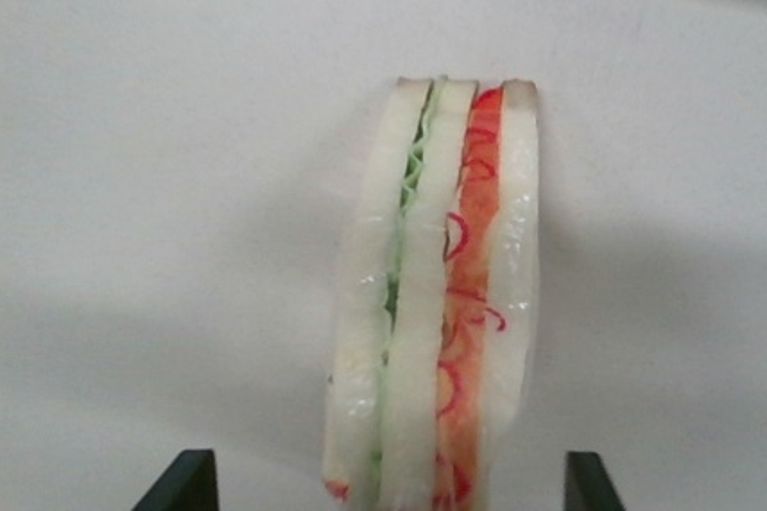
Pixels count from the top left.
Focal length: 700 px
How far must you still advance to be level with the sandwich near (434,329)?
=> 1.2 cm
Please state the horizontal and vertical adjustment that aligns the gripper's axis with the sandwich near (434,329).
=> right 0.9 cm; up 3.1 cm
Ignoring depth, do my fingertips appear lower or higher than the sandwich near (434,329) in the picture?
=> lower
